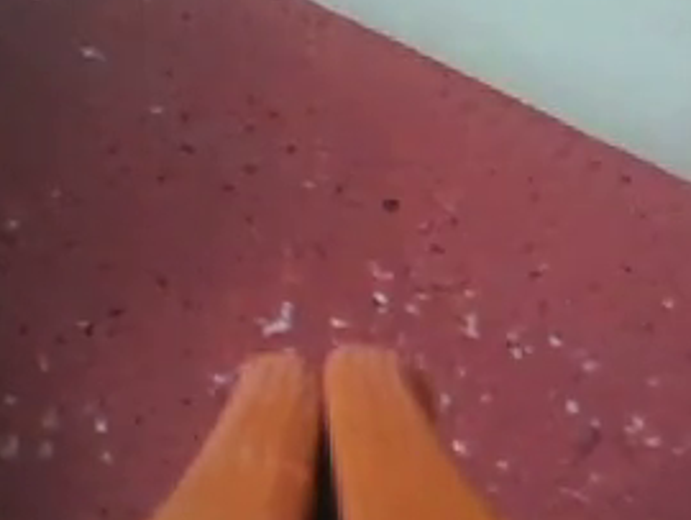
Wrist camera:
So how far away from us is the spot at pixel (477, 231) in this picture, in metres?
0.201 metres
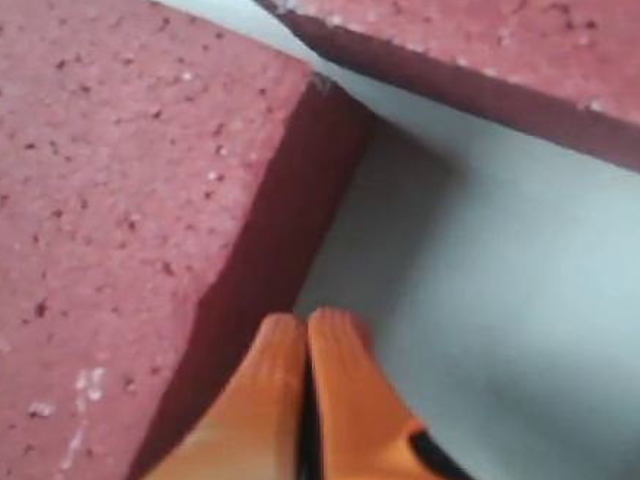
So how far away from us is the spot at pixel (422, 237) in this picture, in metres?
0.161 metres
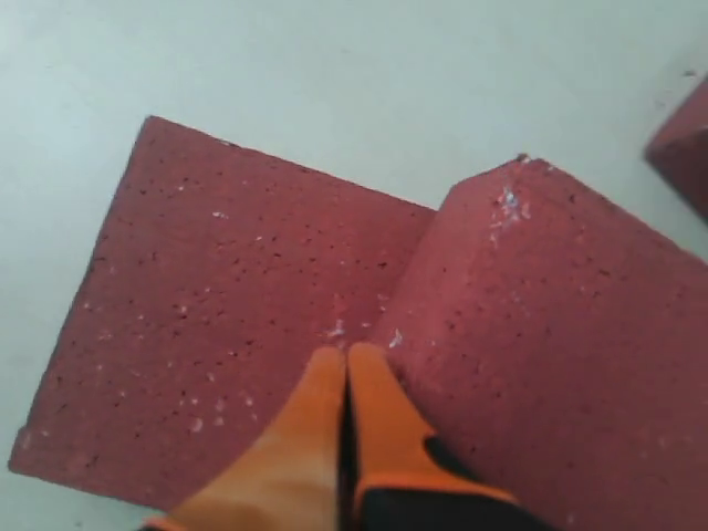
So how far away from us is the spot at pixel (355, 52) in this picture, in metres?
0.240 metres
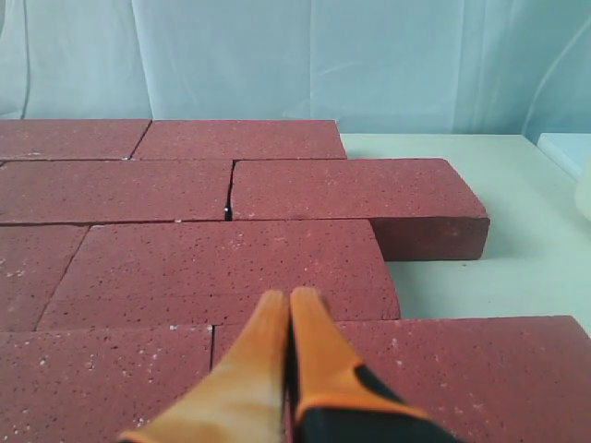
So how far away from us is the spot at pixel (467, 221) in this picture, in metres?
0.412 metres
